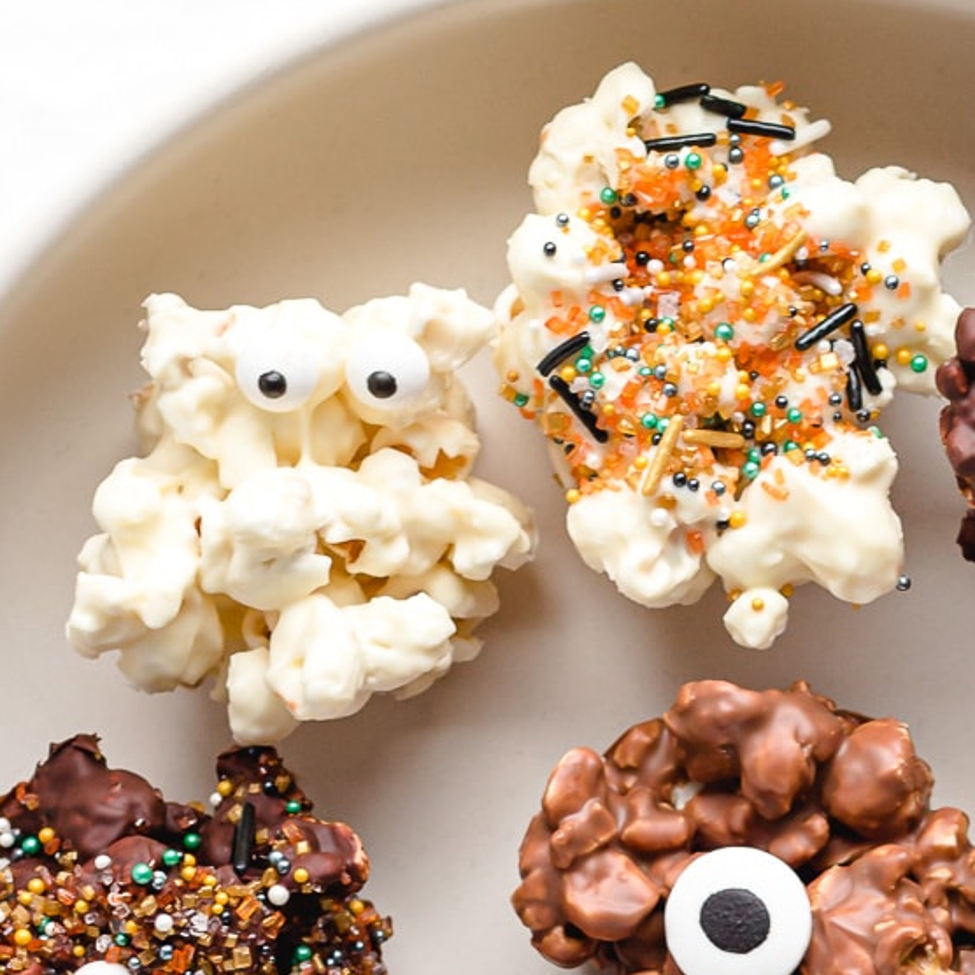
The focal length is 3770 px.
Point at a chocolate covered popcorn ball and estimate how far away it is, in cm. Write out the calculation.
Pixel: (721, 346)
Edges: (683, 93), (770, 642)
Size in pixels = sqrt((770 - 683)**2 + (642 - 93)**2) = 556 px
Actual size ~ 6.9 cm
Depth = focal length * actual size / size in pixels = 3770 * 6.9 / 556 = 46.8 cm
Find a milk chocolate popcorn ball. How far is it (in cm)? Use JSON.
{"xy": [768, 926], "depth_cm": 45.8}
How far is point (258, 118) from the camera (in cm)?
47.2
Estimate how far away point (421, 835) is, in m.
0.490
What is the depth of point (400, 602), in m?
0.467
